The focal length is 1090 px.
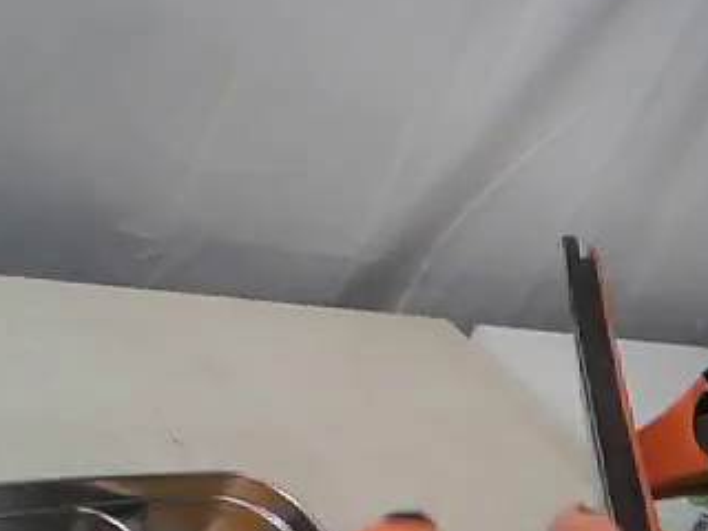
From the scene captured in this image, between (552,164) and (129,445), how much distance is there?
59.8 centimetres

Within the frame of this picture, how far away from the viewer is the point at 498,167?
3.495 ft

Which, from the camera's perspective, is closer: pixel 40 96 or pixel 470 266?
pixel 40 96

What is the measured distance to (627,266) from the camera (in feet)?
4.16

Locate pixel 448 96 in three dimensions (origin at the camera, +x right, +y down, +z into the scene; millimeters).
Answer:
(84, -152, 978)

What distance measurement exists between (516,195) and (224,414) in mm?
480

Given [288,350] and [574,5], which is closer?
[288,350]

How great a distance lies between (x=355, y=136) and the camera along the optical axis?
3.119 ft

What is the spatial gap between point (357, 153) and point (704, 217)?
0.56 metres

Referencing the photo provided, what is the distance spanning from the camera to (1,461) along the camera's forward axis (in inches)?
23.10

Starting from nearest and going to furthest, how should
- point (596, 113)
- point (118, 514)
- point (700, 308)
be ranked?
point (118, 514)
point (596, 113)
point (700, 308)

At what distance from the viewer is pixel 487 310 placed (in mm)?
1177

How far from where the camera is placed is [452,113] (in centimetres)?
99.4

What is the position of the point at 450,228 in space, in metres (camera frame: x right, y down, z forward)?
(0.095, -0.036, 1.080)

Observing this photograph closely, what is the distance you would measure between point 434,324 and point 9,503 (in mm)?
637

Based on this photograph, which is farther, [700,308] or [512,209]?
[700,308]

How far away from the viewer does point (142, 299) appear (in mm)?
824

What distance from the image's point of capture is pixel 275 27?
844 millimetres

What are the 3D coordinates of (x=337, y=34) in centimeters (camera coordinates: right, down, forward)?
(-1.2, -18.3, 87.8)

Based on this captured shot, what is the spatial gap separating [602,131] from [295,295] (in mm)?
367

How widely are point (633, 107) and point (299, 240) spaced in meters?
0.39

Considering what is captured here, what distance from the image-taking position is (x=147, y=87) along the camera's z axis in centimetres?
81.9

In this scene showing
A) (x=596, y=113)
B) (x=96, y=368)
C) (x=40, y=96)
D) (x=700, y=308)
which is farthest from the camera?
(x=700, y=308)
